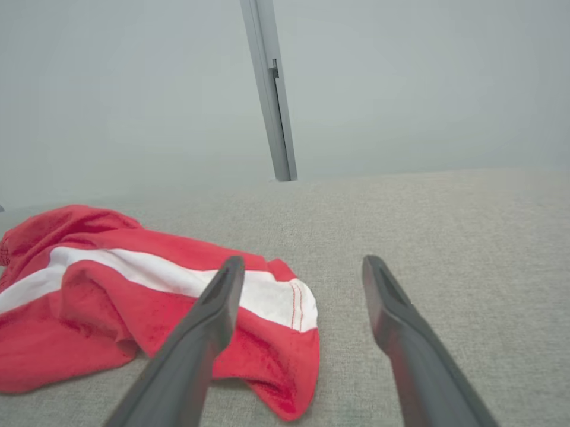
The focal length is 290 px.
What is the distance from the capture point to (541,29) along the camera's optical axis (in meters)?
0.50

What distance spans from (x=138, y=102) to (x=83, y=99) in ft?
0.48

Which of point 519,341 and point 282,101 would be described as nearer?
point 519,341

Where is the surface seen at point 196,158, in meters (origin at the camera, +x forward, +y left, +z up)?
(0.776, 0.228, 0.142)

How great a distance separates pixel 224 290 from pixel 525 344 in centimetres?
18.3

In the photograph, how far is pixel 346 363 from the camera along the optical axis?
0.541 ft

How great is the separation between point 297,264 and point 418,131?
0.52 m

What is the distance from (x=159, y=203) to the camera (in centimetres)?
42.2

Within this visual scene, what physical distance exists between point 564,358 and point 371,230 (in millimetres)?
165

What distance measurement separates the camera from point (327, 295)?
0.21 meters

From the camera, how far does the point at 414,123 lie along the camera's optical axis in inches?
24.59

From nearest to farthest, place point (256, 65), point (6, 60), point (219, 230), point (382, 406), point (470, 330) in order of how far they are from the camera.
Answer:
point (382, 406) → point (470, 330) → point (219, 230) → point (256, 65) → point (6, 60)

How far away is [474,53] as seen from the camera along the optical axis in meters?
0.54

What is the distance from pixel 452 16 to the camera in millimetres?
523

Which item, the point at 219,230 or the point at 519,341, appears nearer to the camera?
the point at 519,341

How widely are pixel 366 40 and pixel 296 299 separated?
1.843ft

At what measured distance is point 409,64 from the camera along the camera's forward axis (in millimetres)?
573

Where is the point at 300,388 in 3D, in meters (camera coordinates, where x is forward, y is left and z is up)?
(0.143, -0.008, -0.090)

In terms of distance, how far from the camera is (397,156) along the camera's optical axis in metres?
0.67

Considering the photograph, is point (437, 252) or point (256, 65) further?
point (256, 65)

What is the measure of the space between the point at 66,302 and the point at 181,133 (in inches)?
24.68

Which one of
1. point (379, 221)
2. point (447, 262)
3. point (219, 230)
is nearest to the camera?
point (447, 262)

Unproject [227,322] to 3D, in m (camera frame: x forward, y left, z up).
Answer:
(0.083, 0.017, -0.032)
